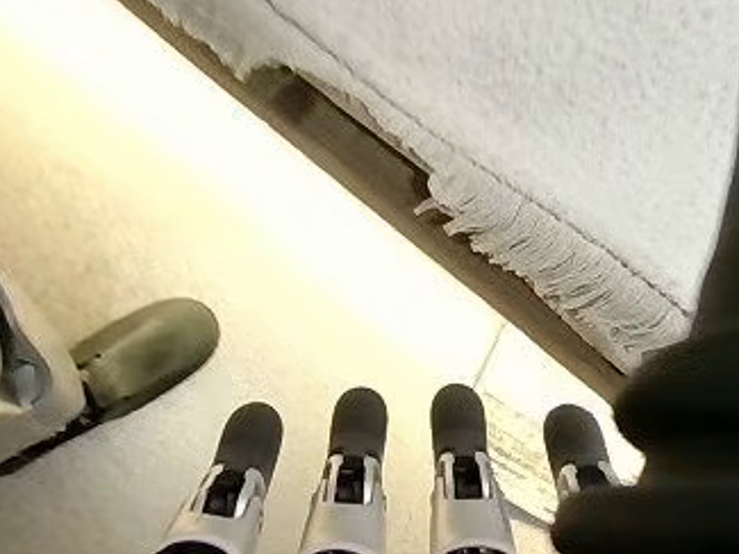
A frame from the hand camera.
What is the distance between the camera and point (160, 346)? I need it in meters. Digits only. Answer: 0.549
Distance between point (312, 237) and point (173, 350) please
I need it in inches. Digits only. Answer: 5.5
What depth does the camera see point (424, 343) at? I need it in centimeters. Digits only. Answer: 61.3
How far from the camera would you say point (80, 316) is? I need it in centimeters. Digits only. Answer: 55.7
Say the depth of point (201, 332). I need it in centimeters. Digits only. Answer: 55.8
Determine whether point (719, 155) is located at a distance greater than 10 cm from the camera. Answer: yes
